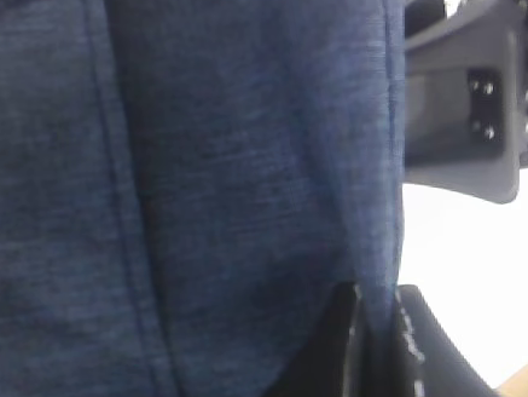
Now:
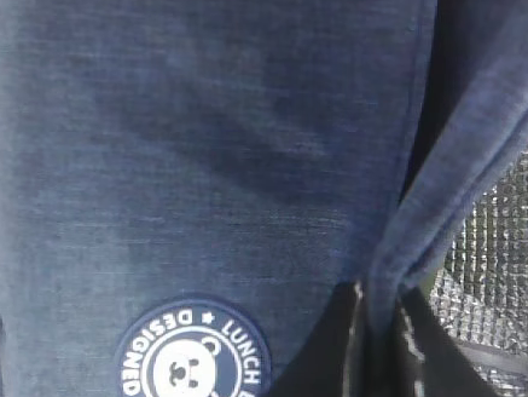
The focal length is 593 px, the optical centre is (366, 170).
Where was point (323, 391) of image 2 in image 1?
on the gripper
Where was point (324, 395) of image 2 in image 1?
on the gripper
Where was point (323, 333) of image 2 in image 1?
on the gripper
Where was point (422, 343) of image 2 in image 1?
on the gripper
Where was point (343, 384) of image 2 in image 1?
on the gripper
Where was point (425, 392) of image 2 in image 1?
on the gripper
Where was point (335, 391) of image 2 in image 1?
on the gripper
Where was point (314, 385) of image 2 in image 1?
on the gripper
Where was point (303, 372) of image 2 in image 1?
on the gripper
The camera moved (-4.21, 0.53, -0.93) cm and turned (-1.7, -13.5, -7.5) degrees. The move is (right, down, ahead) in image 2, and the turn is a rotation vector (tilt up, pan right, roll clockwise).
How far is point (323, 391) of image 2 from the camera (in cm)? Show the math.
Match in image 1: it moves with the camera, so can't triangulate
Depth: about 7.9 cm
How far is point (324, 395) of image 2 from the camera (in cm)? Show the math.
Match in image 1: it moves with the camera, so can't triangulate
Depth: about 7.8 cm
